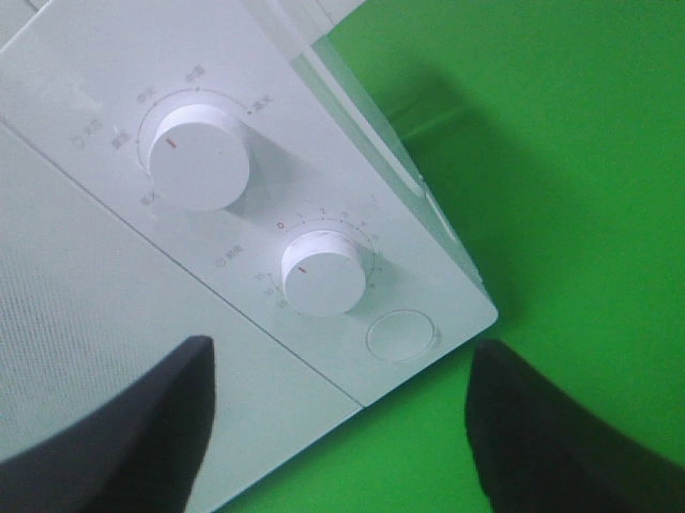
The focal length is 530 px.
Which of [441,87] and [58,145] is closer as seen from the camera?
[58,145]

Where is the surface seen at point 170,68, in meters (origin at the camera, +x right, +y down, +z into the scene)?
(-0.061, -0.059, 0.190)

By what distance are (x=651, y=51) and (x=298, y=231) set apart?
0.306 meters

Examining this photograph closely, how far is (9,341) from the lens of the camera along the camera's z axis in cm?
24.1

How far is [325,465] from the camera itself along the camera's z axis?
0.301m

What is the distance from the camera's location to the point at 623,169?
317 millimetres

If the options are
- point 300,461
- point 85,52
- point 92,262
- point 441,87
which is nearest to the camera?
point 85,52

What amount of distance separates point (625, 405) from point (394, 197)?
5.11 inches

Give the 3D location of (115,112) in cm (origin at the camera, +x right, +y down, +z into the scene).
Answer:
(-8.3, -4.5, 19.6)

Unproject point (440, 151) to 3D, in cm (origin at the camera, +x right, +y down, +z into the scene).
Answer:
(8.2, -7.2, 45.0)

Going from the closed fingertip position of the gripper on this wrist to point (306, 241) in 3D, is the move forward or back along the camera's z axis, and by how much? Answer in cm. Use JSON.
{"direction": "forward", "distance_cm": 10.6}

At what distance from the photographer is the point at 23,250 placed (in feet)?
0.723

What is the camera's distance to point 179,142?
7.52 inches

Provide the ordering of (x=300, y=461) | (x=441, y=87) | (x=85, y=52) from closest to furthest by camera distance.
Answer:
(x=85, y=52) → (x=300, y=461) → (x=441, y=87)

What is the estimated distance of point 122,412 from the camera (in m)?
0.080

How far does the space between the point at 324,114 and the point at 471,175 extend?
0.718ft

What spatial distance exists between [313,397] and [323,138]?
14.4cm

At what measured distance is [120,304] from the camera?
240mm

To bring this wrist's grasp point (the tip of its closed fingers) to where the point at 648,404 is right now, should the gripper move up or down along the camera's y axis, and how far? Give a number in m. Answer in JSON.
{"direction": "down", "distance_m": 0.037}

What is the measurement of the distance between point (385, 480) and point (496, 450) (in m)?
0.184

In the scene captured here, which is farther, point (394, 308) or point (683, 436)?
point (394, 308)

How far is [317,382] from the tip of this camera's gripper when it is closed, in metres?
0.163

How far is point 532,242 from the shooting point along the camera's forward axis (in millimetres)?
319

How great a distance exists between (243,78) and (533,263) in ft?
0.648

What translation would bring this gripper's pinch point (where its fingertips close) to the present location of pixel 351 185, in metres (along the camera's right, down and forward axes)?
(0.003, -0.052, 0.100)

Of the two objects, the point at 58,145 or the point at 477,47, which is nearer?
the point at 58,145

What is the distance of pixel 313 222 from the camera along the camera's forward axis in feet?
0.744
